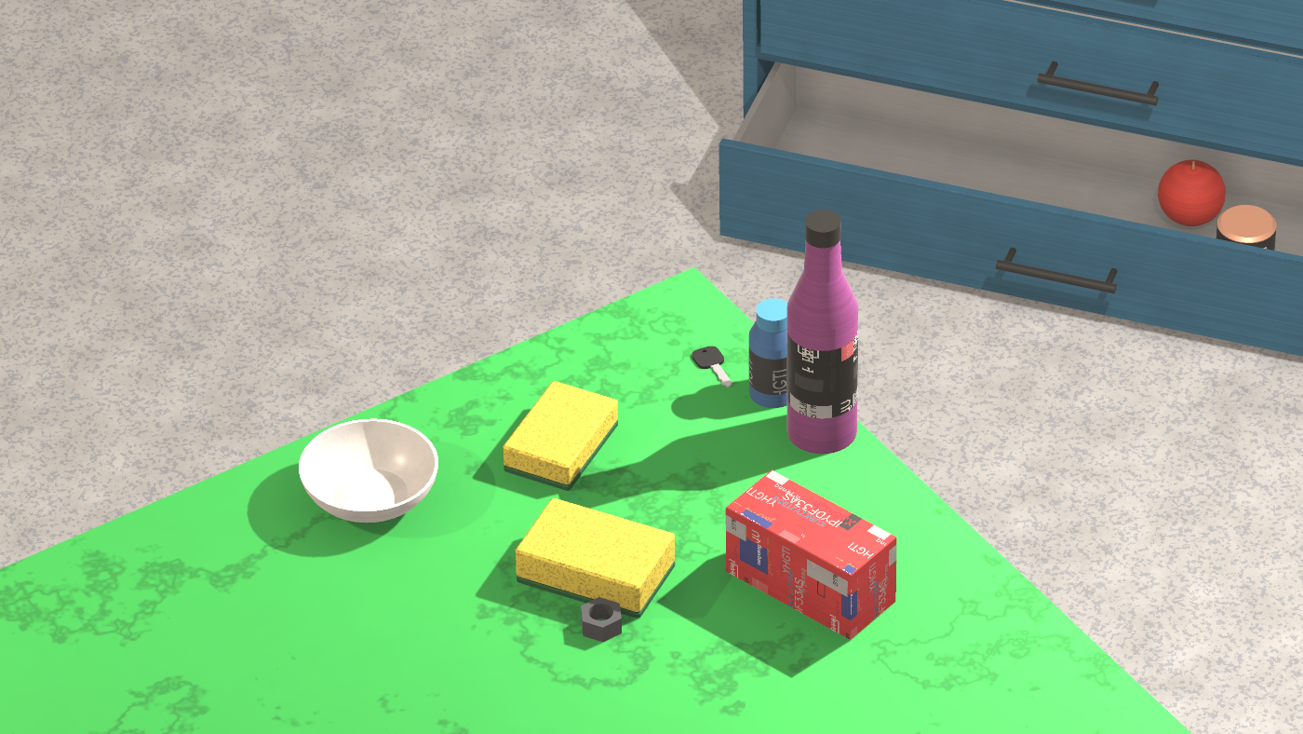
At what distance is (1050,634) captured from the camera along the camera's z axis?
465.9 cm

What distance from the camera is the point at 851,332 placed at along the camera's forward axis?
15.623 ft

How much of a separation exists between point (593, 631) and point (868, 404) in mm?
1692

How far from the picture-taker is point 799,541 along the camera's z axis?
4642mm

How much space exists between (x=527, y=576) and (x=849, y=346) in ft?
1.103

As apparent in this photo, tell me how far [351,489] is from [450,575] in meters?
0.135

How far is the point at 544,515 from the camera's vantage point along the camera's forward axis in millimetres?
4726

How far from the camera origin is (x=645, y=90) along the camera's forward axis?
22.168ft

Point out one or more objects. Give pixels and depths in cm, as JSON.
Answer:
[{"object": "nut", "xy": [599, 612], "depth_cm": 467.7}, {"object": "bottle", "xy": [822, 345], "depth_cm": 475.6}]

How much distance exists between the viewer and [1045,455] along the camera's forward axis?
6.246 meters

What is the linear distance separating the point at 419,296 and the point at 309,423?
0.810 feet

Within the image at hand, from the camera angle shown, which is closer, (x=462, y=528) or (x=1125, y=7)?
(x=462, y=528)

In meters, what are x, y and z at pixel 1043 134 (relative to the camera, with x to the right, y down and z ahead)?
(0.456, -0.270, 6.589)

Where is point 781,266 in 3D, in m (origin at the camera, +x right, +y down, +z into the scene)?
(0.149, -0.115, 6.502)

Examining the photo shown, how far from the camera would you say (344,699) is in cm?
461.4

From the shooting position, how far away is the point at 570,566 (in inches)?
184.20
